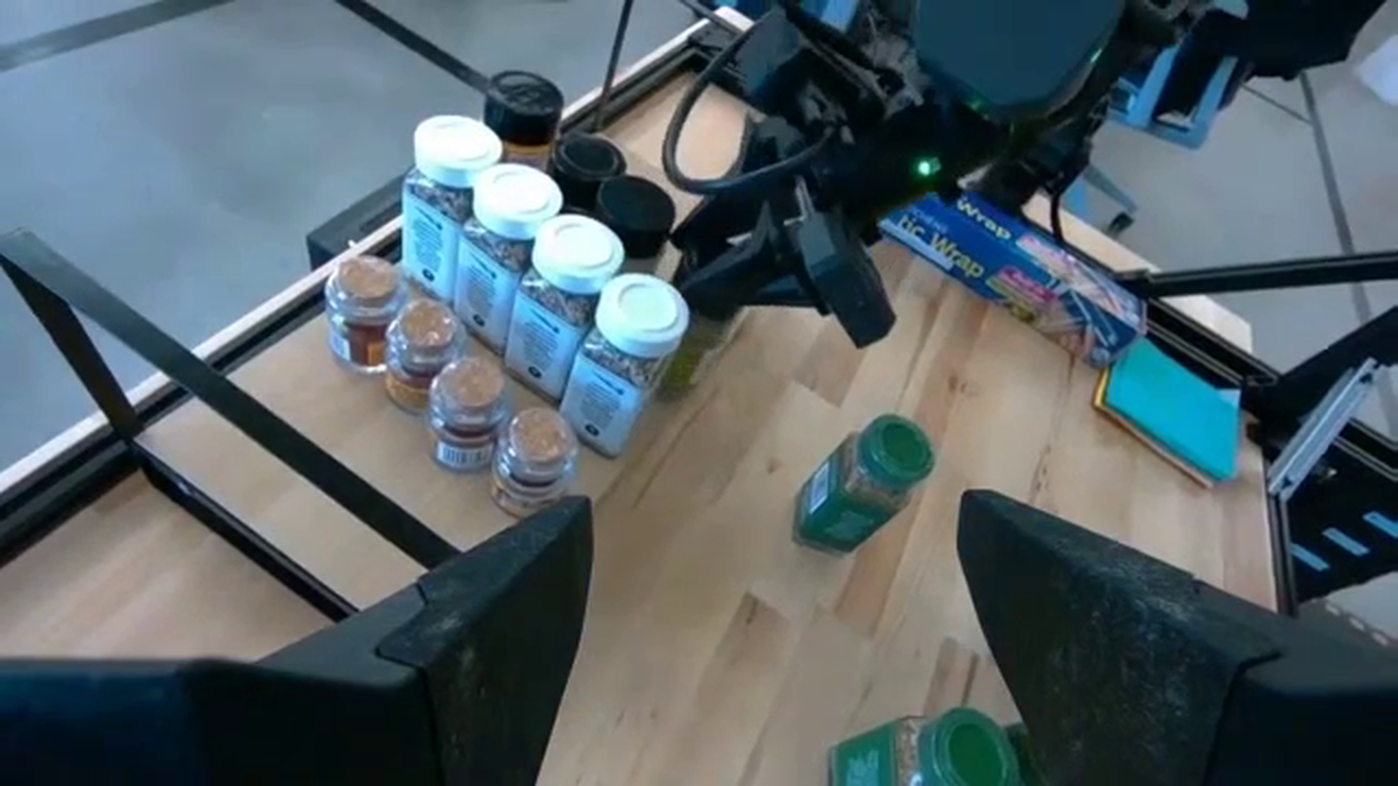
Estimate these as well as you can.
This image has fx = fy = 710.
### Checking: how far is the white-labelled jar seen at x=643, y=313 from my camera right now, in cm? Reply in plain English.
The z-distance from the camera to the white-labelled jar seen at x=643, y=313 is 34.4cm.

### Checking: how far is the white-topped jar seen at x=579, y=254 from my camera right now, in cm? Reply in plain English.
The z-distance from the camera to the white-topped jar seen at x=579, y=254 is 35.3cm.

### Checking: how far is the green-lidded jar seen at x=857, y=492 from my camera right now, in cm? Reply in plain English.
The z-distance from the camera to the green-lidded jar seen at x=857, y=492 is 42.2cm.

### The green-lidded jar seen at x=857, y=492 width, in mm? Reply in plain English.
The span of the green-lidded jar seen at x=857, y=492 from edge to edge is 52mm.

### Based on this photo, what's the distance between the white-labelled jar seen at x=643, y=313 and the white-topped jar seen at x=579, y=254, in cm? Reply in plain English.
distance from the white-labelled jar seen at x=643, y=313 to the white-topped jar seen at x=579, y=254 is roughly 4.5cm

